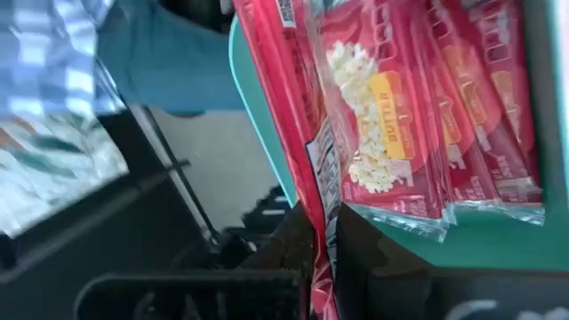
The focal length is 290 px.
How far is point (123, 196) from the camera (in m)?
1.558
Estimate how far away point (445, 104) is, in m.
0.204
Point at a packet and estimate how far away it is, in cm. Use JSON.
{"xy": [396, 186], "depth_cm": 21.9}
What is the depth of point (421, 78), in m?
0.189
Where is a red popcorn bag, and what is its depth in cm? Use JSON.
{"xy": [455, 34], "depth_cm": 19.4}
